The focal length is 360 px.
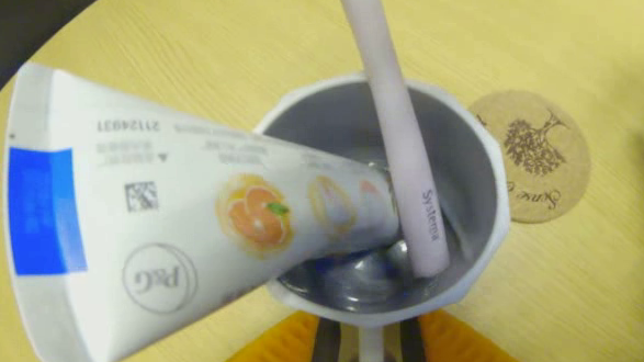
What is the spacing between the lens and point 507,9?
0.880 ft

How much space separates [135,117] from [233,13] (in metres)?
0.334

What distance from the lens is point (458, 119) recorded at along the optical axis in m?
0.084

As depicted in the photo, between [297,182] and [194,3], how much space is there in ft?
1.261

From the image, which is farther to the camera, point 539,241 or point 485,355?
point 539,241

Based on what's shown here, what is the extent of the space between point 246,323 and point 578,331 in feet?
0.741

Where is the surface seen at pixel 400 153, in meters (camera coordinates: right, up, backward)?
(0.020, 0.008, -0.085)

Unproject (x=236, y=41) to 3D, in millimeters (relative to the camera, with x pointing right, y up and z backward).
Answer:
(-85, 148, -300)

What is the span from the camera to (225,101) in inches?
10.86

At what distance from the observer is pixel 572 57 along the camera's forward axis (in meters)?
0.239

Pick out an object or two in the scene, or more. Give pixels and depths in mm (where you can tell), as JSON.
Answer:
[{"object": "coaster", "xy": [533, 155], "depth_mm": 214}, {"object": "cup", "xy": [467, 184]}]

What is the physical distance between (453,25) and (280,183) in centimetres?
28.9

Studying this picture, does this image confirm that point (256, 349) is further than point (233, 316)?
No

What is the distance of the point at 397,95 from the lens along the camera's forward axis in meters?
0.081

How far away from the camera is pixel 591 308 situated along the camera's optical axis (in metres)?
0.172

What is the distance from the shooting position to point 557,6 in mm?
262

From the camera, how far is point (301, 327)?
120mm
